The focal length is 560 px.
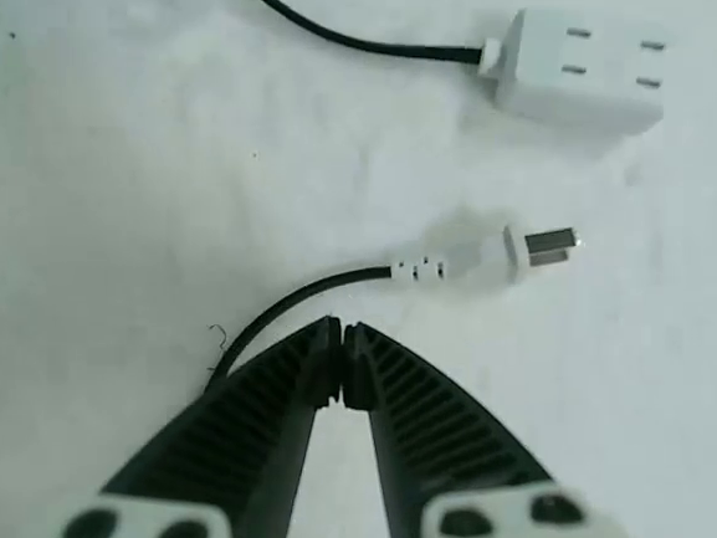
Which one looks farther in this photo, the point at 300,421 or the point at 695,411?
the point at 695,411

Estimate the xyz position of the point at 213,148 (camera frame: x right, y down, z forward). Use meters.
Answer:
(-0.046, -0.038, 0.178)

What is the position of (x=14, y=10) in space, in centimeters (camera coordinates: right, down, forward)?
(-11.0, -8.2, 18.1)

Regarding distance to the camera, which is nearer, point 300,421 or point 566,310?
point 300,421

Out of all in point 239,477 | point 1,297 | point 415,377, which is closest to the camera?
point 239,477

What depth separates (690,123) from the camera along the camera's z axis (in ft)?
0.63

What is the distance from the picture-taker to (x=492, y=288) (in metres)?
0.18

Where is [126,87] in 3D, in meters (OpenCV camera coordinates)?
(-0.073, -0.057, 0.180)

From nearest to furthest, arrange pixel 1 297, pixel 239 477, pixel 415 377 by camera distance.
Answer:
pixel 239 477, pixel 415 377, pixel 1 297

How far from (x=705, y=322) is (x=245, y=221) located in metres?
0.15

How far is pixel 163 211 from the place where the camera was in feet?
0.57

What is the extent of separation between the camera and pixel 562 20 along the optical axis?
0.17 m

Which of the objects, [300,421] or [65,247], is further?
[65,247]

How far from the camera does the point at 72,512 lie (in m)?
0.08

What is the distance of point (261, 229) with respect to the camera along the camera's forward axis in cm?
17.5

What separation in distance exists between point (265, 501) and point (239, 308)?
0.292 feet

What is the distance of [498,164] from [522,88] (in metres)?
0.03

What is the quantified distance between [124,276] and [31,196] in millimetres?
37

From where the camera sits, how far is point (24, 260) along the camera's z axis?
170 mm

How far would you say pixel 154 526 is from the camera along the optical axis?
2.93 inches

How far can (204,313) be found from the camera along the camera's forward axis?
170mm

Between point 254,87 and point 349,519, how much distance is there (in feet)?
0.45

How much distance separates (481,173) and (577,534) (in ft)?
0.42
